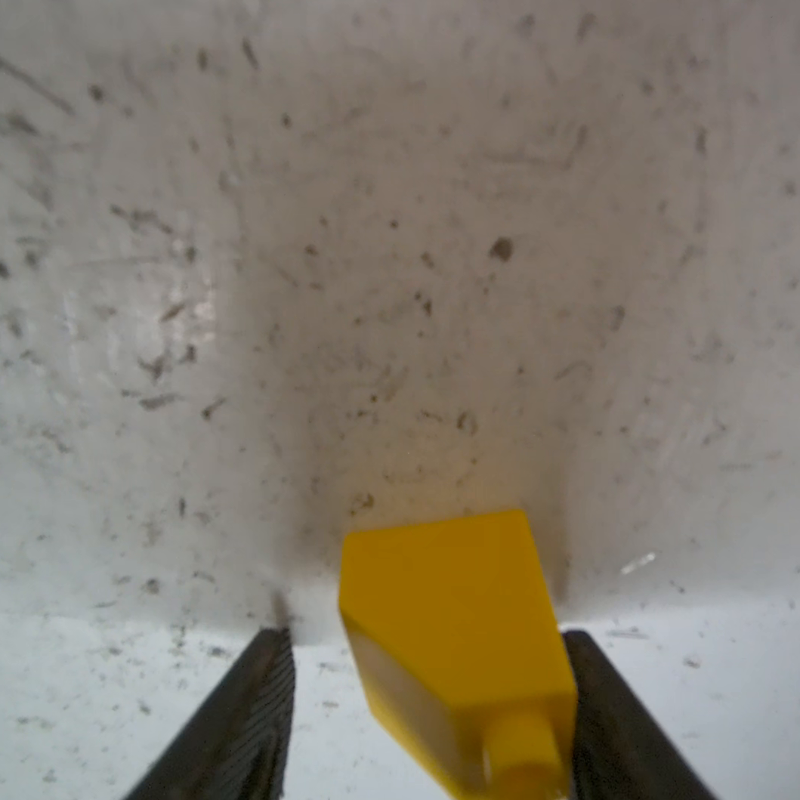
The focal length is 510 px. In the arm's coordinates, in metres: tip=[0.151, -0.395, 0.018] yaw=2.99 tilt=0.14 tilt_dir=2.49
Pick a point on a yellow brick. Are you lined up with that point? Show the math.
Yellow brick: pixel (447, 609)
Spot straight below the gripper: (425, 659)
Offset right in the picture ≈ 0.002 m
Offset up in the picture ≈ 0.027 m
Picture right, in the arm's axes = (cos(yaw), sin(yaw)) = (cos(2.99), sin(2.99)) = (-0.989, 0.151)
Picture up, in the arm's axes = (-sin(yaw), cos(yaw)) = (-0.151, -0.989)
Move = offset right × picture right + offset up × picture up = 0.002 × (-0.989, 0.151) + 0.027 × (-0.151, -0.989) = (-0.006, -0.026) m
New position = tip + move = (0.151, -0.395) + (-0.006, -0.026) = (0.145, -0.421) m
Length of the move = √((-0.006)² + (-0.026)²) = 0.027 m
Lined up (within 0.02 m)? 0.027 ≥ 0.02, so no
